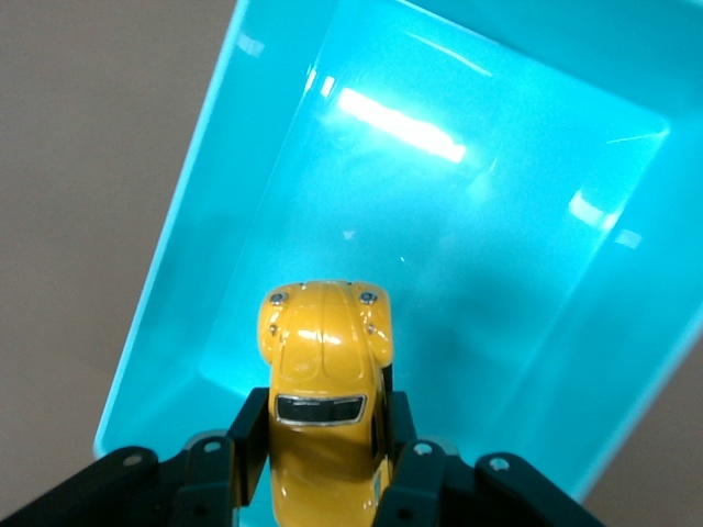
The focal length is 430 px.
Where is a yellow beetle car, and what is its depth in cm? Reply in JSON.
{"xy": [324, 396], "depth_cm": 13.5}
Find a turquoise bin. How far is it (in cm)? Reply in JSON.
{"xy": [176, 296], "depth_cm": 24.5}
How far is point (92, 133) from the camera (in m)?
0.30
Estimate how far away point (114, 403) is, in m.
0.23
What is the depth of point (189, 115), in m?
0.29
